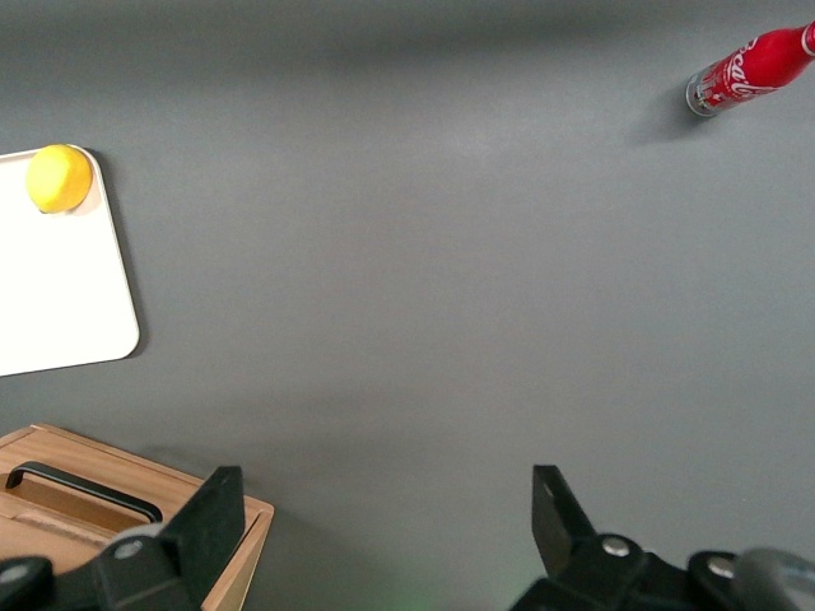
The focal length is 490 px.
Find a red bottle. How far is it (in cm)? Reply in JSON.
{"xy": [771, 60], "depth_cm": 42.9}
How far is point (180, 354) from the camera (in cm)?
61.7
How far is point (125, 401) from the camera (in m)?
0.628
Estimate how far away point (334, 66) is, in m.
0.560
